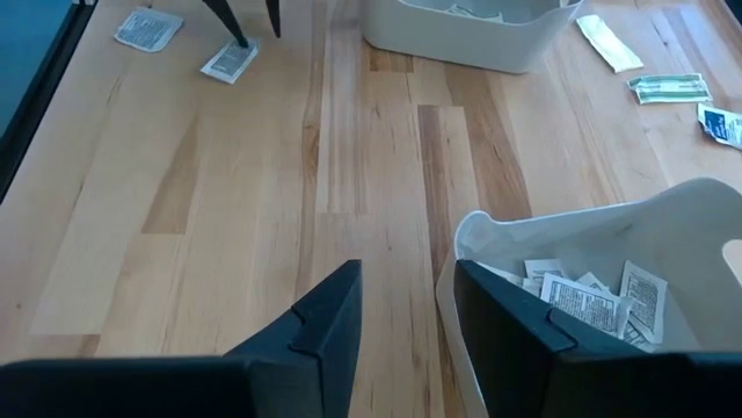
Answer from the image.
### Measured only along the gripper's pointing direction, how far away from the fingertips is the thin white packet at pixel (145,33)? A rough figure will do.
30cm

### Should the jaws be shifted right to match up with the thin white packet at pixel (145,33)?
No

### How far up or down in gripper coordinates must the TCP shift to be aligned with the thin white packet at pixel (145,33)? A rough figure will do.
9cm up

